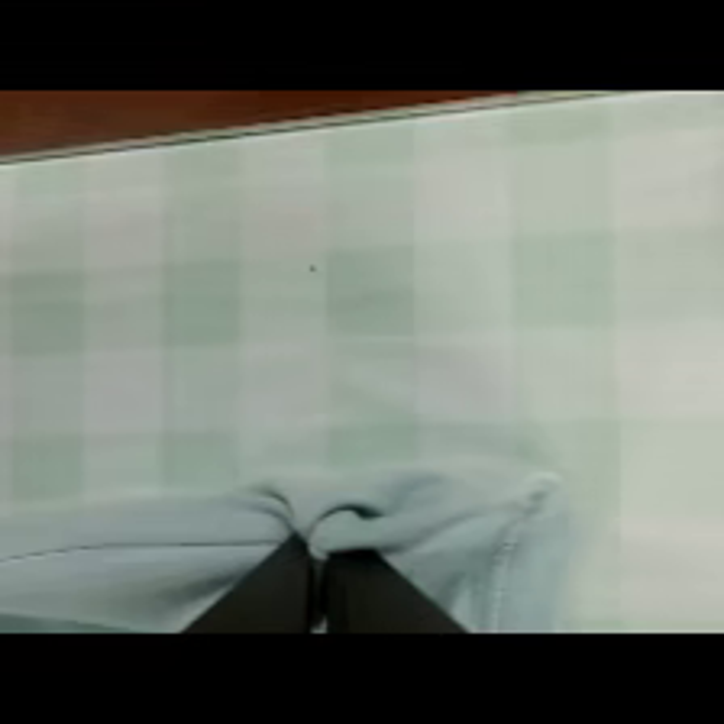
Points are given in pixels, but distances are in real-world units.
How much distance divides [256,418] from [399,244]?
3.92 inches

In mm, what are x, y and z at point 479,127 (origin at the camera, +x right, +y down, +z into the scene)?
(72, -119, 320)

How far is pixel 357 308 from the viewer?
0.327m

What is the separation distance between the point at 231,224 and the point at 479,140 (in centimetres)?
11.6

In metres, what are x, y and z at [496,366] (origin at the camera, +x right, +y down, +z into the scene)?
(0.077, -0.015, 0.312)

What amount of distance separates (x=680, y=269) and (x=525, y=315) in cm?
6.2

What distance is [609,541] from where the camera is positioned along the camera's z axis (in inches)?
11.67

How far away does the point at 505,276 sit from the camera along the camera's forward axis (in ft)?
1.027

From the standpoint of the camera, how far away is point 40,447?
1.166ft

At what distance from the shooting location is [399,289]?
12.73 inches

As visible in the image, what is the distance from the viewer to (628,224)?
1.002 feet

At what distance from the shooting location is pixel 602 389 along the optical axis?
0.303 m

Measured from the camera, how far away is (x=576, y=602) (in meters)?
0.297

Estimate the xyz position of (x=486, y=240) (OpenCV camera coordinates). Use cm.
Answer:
(7.4, -6.9, 31.7)

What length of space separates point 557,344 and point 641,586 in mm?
102

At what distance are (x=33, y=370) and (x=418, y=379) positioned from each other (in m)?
0.185

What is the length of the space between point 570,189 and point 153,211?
7.38 inches

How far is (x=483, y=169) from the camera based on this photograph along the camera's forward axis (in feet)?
1.046
